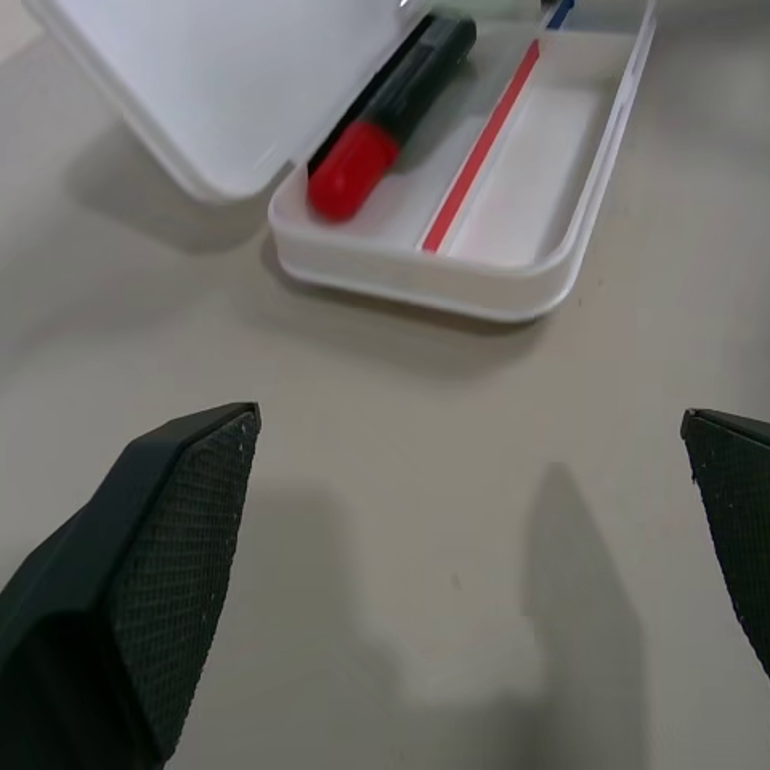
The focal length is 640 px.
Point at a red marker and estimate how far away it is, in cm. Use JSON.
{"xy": [372, 140], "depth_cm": 18.9}
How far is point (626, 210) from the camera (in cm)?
18.4
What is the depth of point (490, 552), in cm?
13.1
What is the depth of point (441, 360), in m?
0.162
